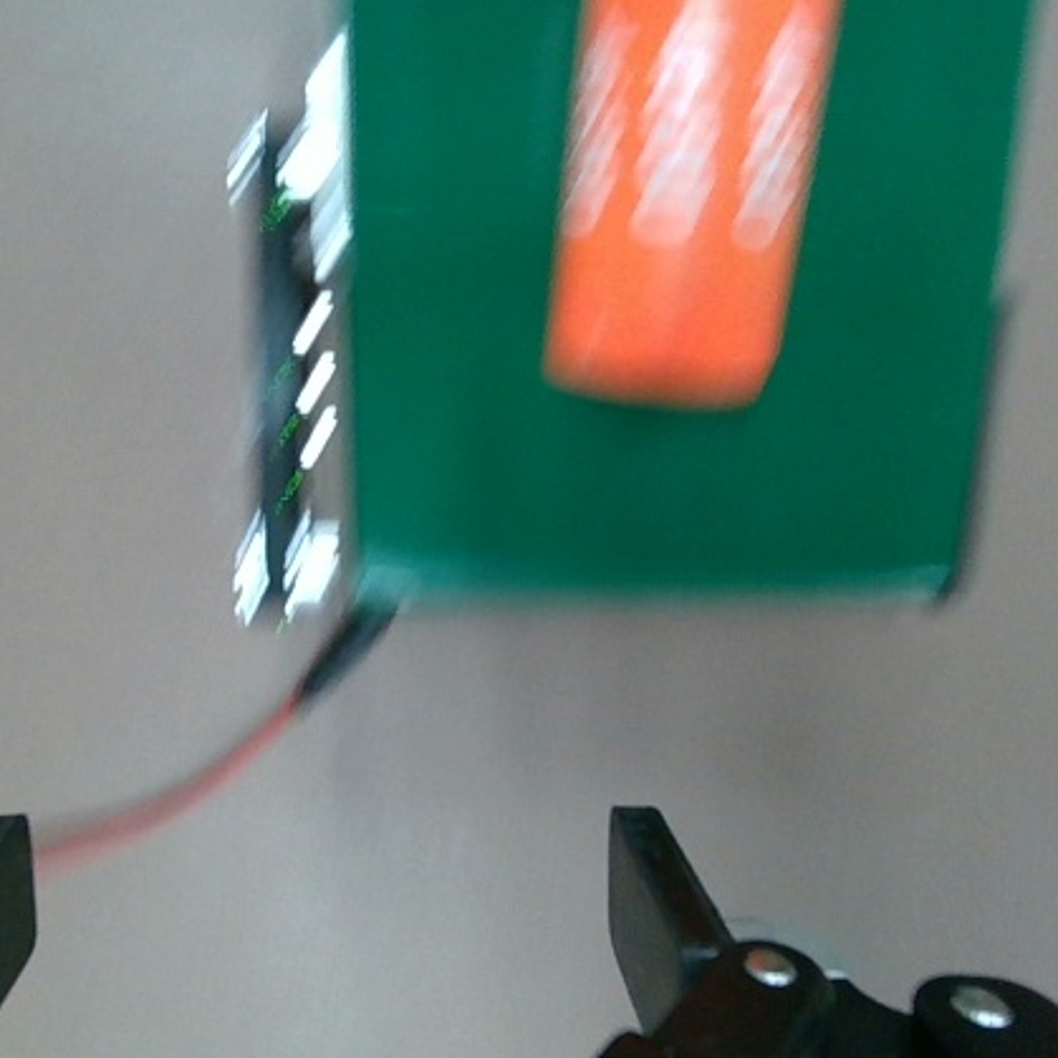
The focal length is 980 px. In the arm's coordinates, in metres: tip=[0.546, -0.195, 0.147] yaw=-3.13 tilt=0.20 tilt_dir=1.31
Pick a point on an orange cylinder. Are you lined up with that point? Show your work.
Orange cylinder: at (710, 23)
Where the gripper would land: (381, 525)
Error right in the picture ≈ 0.073 m
Error up in the picture ≈ 0.133 m
Picture right, in the arm's axes = (cos(yaw), sin(yaw)) = (cos(-3.13), sin(-3.13)) = (-1.000, -0.012)
Picture up, in the arm's axes = (-sin(yaw), cos(yaw)) = (0.012, -1.000)
Move = error right · picture right + error up · picture up = 0.073 · (-1.000, -0.012) + 0.133 · (0.012, -1.000) = (-0.071, -0.134) m
Goal = tip + move = (0.546, -0.195) + (-0.071, -0.134) = (0.475, -0.329) m
Distance to move = √((-0.071)² + (-0.134)²) = 0.152 m
Lined up (within 0.02 m)? 0.152 ≥ 0.02, so no
